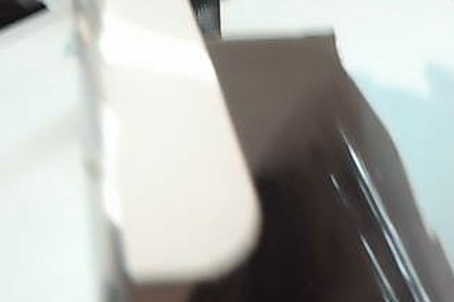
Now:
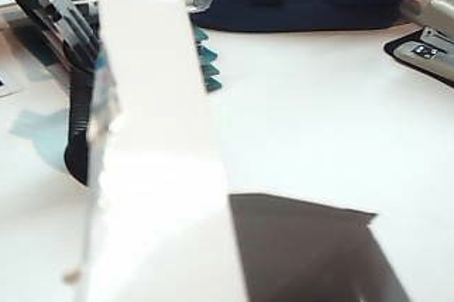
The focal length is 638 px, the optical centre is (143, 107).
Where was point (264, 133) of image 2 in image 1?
[313, 12]
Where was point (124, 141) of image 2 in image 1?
moved
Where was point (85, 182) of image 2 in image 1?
hidden
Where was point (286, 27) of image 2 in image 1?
out of view
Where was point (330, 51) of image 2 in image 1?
out of view
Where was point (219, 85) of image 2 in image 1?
out of view
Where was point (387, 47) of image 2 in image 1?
out of view
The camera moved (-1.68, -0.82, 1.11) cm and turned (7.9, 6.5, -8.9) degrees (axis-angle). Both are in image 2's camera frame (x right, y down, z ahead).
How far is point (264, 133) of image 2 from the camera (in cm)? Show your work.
In image 1: (313, 12)
Lens distortion: small
With the camera's turn undone = (313, 12) rotated by (-7.9, -6.5, 8.9) degrees = (242, 123)
Disparity in x = 242 − 264 = -22 px
Pixels from centre = 242 − 143 = 99 px
Depth = (focal length × move right − pixels from centre × move ahead) / disparity = (638 × (-1.68) − 99 × 1.11) / (-22) = (-1071.84 − 109.89) / (-22) = -1181.73 / (-22) = 53.7 cm
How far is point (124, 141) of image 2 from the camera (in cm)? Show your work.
In image 1: it moved, so can't triangulate
Depth by eye ≈ 11.0 cm
